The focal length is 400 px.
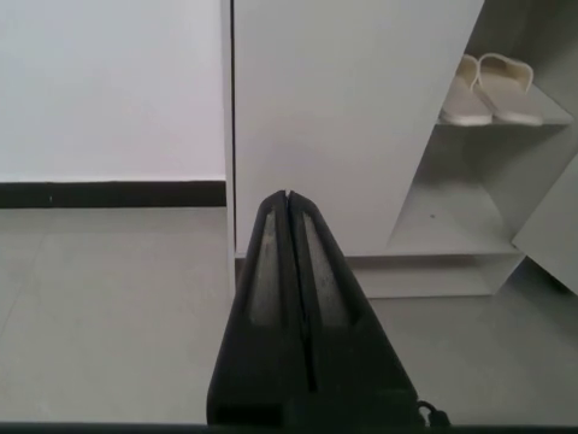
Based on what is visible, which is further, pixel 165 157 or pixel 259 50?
pixel 165 157

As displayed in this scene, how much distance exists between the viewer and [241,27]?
31.2 centimetres

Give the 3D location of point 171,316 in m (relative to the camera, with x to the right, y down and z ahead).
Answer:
(-0.179, 0.150, 0.576)

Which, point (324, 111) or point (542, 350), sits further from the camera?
point (542, 350)

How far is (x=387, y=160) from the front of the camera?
1.423ft

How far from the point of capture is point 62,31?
0.50m

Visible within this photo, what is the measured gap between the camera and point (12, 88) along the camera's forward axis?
53.6cm

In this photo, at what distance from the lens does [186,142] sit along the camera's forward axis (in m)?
0.63

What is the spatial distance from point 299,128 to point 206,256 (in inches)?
13.36

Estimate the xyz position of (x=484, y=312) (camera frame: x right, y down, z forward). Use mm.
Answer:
(311, 153, 650)

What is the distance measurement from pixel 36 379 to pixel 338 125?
505 mm

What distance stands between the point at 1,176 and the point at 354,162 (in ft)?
1.97

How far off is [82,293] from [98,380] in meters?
0.14

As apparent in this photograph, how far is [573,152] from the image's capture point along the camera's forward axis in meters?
0.48

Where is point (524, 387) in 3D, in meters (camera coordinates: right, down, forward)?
(0.329, 0.240, 0.571)

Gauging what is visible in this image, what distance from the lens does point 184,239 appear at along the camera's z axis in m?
0.67

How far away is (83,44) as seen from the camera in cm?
51.2

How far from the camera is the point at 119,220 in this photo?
0.68m

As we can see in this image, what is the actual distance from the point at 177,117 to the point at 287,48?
0.32 m

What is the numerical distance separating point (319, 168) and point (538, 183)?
0.31 metres

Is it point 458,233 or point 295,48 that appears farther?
point 458,233
